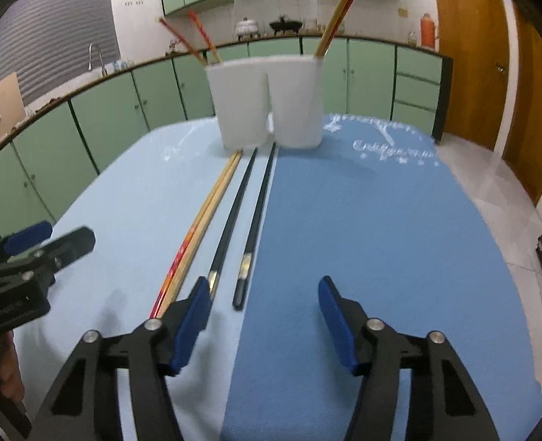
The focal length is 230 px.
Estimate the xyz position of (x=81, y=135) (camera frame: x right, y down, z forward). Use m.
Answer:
(-1.141, -0.527, 0.924)

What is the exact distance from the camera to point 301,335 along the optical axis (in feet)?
0.389

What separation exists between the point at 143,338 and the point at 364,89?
1.881m

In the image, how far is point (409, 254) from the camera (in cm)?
15.1

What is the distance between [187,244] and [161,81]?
1774 mm

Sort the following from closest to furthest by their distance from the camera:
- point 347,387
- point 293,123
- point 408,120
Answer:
point 347,387 < point 293,123 < point 408,120

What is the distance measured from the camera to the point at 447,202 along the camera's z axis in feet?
0.629

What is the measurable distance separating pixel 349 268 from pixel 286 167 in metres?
0.146

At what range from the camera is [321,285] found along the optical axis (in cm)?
11.6

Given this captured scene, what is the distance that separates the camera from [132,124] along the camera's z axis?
4.037 ft

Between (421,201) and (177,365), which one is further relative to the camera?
(421,201)

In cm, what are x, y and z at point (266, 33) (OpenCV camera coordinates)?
(-2.7, -188.1, 167.5)

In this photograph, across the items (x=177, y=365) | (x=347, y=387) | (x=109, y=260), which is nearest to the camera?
(x=177, y=365)

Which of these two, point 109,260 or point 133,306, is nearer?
point 133,306

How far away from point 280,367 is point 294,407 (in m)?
0.026

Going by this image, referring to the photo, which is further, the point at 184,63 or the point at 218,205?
the point at 184,63

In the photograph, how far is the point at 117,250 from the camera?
0.180 m

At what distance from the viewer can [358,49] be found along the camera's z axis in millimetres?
1206

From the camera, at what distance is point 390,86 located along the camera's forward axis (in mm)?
1301

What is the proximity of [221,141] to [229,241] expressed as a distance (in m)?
0.211

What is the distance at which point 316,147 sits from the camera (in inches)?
11.31

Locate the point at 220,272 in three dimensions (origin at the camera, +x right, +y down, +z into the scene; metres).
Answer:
(-0.036, 0.037, 0.155)

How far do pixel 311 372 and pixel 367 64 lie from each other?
6.043ft
